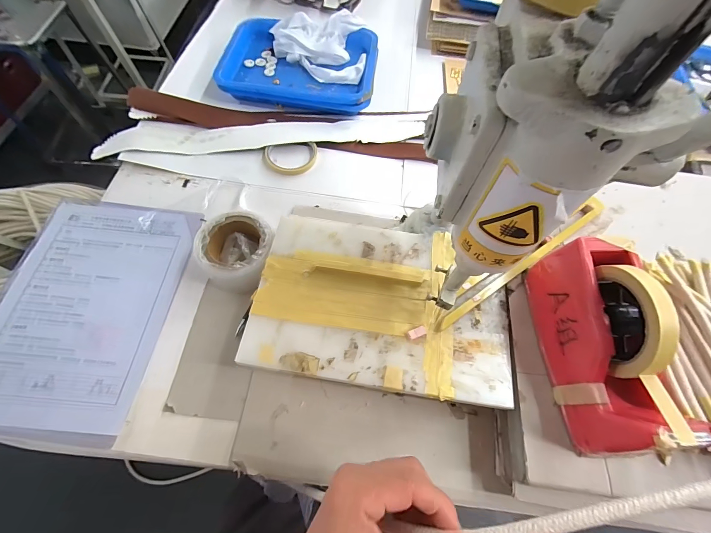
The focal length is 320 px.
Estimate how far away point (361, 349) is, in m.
0.38
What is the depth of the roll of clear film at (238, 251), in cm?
44.6
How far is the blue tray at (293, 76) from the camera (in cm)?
62.8
